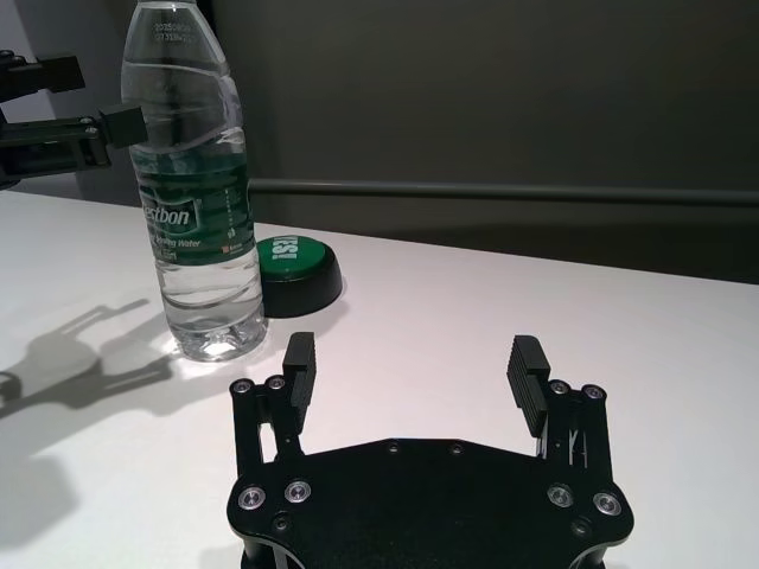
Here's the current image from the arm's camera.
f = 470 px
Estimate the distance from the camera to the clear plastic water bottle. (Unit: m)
0.248 m
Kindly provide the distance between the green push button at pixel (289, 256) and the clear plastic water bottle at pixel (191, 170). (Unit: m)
0.118 m
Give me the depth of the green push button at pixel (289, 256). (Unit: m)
0.355 m
